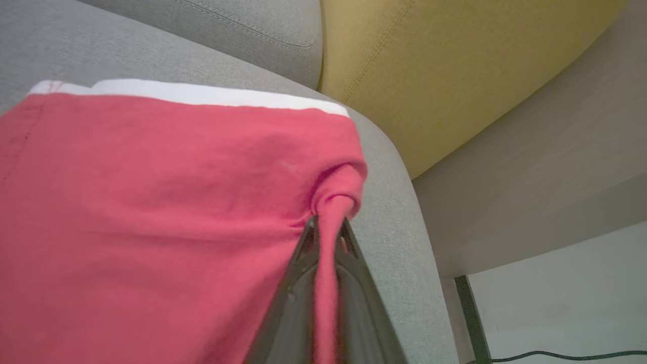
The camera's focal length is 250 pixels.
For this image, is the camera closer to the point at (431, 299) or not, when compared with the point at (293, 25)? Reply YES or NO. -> YES
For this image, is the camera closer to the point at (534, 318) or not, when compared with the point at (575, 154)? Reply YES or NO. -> NO
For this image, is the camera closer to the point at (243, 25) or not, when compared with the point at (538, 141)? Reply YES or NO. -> YES
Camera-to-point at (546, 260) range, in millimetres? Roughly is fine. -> 567 mm
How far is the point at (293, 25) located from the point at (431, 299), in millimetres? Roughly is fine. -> 454 mm
